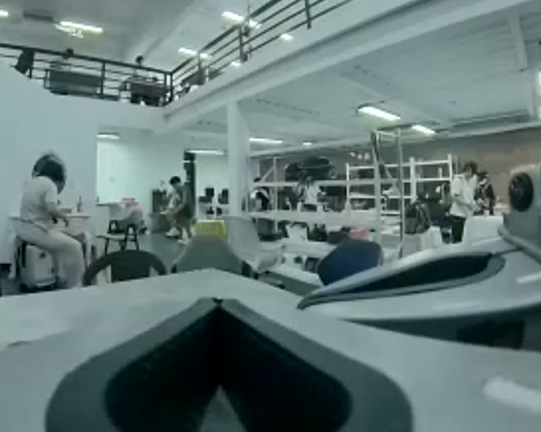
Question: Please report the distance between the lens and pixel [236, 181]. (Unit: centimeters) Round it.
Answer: Roughly 405 centimeters.

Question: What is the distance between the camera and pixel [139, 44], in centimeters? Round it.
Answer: I'd say 648 centimeters.

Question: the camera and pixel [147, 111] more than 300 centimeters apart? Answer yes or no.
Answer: Yes.

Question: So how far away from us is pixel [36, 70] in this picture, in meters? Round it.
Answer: Close to 3.88 meters.

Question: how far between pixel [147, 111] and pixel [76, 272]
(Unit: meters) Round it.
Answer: Close to 3.65 meters.

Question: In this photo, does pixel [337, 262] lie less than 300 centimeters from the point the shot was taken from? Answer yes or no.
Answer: Yes.

